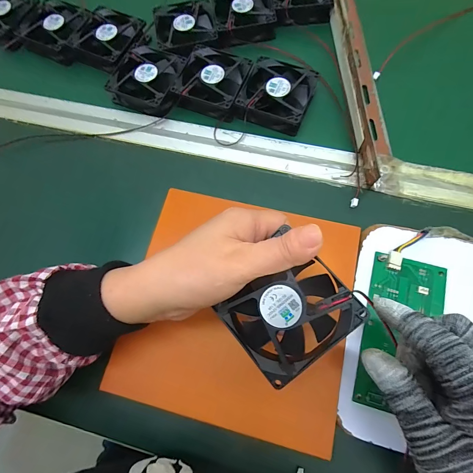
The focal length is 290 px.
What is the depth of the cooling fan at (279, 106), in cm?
34.9
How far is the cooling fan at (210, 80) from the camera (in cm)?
36.0
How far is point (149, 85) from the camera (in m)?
0.353
